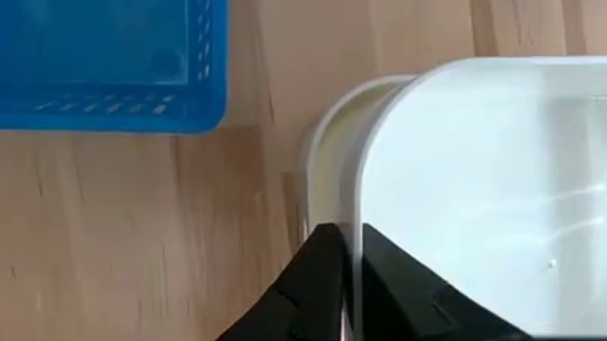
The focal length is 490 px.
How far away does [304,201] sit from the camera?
0.201 m

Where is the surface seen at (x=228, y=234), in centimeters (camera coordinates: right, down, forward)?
(-3.1, 2.6, 20.2)

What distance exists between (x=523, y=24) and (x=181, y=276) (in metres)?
0.181

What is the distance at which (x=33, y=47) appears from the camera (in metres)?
0.180

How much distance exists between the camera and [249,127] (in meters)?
0.198

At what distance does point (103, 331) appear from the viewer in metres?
0.199

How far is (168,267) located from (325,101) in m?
0.094

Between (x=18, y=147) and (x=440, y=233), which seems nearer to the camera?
(x=440, y=233)

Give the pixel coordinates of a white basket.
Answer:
(562, 190)

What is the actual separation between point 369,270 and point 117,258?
0.144m

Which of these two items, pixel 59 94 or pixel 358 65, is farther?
pixel 358 65

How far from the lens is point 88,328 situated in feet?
0.649

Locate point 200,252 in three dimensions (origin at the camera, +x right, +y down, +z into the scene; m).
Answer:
(-0.042, 0.034, 0.201)

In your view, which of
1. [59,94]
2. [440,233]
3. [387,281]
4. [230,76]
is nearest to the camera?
[387,281]

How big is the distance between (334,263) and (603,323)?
0.141m

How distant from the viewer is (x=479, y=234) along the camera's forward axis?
155mm

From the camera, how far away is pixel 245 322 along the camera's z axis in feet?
0.210

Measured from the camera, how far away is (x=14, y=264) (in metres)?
0.191
